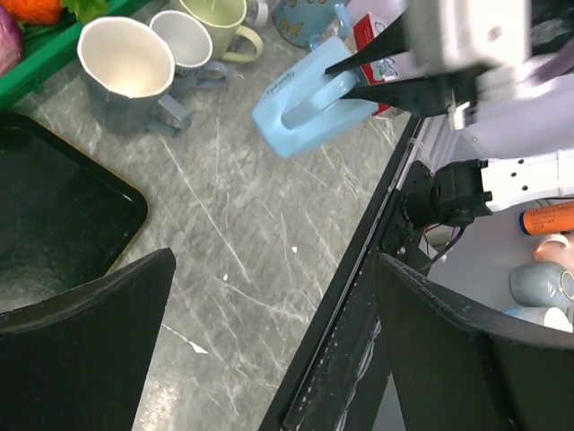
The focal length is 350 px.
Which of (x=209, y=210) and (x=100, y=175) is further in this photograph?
(x=209, y=210)

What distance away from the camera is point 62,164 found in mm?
375

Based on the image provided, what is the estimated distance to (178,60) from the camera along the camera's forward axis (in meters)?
0.409

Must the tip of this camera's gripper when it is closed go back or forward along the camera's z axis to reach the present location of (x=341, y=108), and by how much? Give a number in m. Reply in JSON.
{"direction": "forward", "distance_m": 0.154}

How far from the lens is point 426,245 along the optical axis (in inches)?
23.98

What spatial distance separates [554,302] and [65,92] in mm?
832

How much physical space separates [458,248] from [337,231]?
0.905 ft

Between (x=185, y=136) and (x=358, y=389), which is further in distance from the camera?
(x=358, y=389)

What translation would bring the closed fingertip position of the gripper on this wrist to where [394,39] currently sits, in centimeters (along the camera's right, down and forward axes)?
(7.7, -13.4, 7.9)

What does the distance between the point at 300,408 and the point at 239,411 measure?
8.4cm

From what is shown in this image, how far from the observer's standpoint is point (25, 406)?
68 millimetres

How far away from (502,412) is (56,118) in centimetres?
45.9

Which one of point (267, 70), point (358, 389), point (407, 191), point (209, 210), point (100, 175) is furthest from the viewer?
point (407, 191)

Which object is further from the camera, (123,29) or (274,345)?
(274,345)

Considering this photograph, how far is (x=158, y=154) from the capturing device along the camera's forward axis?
0.430 m

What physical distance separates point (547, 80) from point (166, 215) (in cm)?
37.8

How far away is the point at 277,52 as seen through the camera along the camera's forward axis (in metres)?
0.555

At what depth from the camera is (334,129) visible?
12.75 inches

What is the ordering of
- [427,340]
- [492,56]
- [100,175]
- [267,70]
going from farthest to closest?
[267,70] > [100,175] > [492,56] > [427,340]

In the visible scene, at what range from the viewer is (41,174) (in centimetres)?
36.4

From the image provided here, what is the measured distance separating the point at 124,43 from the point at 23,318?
0.339 metres

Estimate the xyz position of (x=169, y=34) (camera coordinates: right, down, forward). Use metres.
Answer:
(-0.132, -0.207, 0.394)

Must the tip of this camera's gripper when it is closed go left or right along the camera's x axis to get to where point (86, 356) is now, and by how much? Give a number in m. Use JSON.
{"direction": "left", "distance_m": 0.043}

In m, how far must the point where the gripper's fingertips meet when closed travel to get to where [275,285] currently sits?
0.324

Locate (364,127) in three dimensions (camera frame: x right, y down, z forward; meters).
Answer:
(0.137, -0.157, 0.609)

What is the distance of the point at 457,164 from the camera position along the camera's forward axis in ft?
1.622

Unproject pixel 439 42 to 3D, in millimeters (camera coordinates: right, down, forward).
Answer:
(67, -76, 150)
